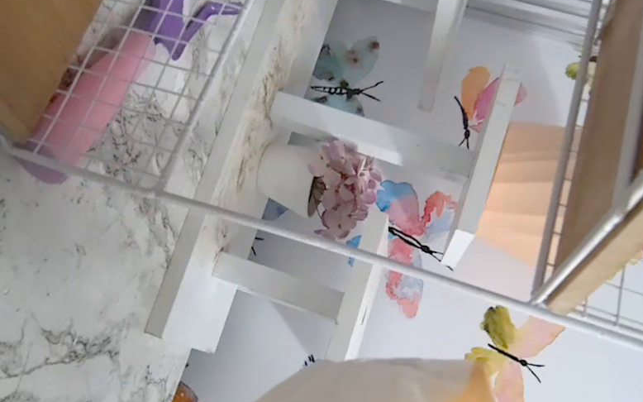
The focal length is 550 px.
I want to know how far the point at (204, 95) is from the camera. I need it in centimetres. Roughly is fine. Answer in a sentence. From the lens, the point at (204, 95) is about 36 centimetres away.
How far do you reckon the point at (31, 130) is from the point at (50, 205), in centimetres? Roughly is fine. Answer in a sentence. The point at (31, 130) and the point at (50, 205) sit about 6 centimetres from each other.
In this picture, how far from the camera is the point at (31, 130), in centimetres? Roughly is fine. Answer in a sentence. The camera is separated from the point at (31, 130) by 26 centimetres.
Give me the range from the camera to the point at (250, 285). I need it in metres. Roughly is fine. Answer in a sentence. From where the picture was taken, the point at (250, 285) is about 0.51 metres away.
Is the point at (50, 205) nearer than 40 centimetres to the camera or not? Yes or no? yes
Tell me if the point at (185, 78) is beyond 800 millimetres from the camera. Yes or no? no
